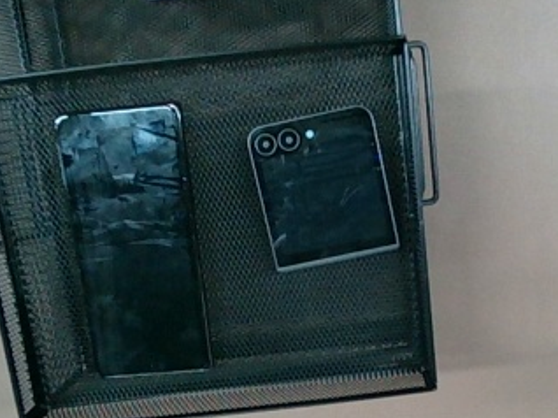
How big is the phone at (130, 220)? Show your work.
True span: about 15.4 cm
Edges: (116, 112), (151, 371)
Apparent span = sqrt((151 - 116)^2 + (371 - 112)^2) = 261 px
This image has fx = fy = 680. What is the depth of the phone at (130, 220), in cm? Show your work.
Distance from the camera = focal length * true span / apparent span = 680 * 15.4 / 261 = 40.1 cm
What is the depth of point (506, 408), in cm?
56.0
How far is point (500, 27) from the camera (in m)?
0.501
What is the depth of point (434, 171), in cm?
49.8
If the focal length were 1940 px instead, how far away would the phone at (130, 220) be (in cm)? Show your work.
Distance from the camera = focal length * true span / apparent span = 1940 * 15.4 / 261 = 114.5 cm
